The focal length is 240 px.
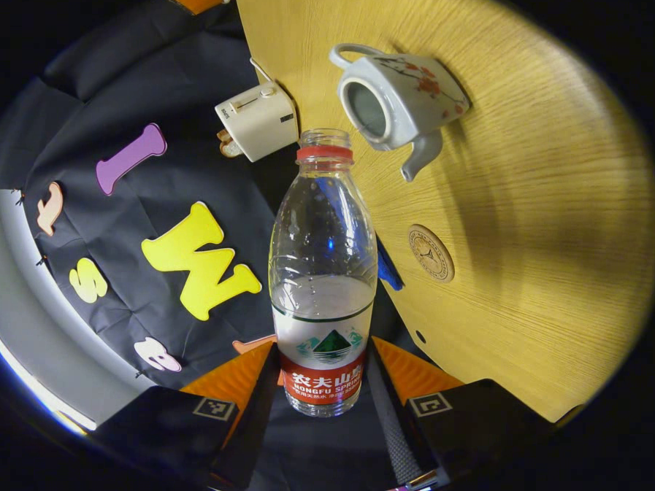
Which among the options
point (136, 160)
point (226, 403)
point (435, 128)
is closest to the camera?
point (226, 403)

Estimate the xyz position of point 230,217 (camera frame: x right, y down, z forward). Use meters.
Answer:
(-0.267, -0.089, 0.599)

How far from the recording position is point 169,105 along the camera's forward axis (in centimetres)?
48.0

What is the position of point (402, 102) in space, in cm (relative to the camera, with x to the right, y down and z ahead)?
(3.6, -7.7, 8.7)

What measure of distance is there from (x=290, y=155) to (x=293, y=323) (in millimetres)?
607

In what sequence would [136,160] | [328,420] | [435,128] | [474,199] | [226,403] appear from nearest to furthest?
[226,403], [435,128], [474,199], [136,160], [328,420]

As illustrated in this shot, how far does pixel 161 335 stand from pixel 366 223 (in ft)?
3.16

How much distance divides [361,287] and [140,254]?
79.5cm

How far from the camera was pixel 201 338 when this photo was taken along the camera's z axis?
0.69 m

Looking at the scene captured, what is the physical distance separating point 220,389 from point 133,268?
0.82m

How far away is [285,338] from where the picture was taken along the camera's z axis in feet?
0.36

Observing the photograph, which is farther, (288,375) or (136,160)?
(136,160)

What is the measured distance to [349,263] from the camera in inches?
4.05

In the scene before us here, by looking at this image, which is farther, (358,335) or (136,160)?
(136,160)

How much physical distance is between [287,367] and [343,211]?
0.10 m

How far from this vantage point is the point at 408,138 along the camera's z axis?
10.4cm

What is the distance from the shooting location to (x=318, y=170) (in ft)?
0.34

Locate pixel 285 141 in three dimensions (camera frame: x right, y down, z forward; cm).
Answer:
(-9.9, -27.6, 49.2)

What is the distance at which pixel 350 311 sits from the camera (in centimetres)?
10.3

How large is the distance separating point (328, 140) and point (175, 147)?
70.2 cm

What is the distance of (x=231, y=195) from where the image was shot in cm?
59.1

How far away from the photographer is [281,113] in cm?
37.4

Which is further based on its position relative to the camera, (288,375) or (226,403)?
(288,375)
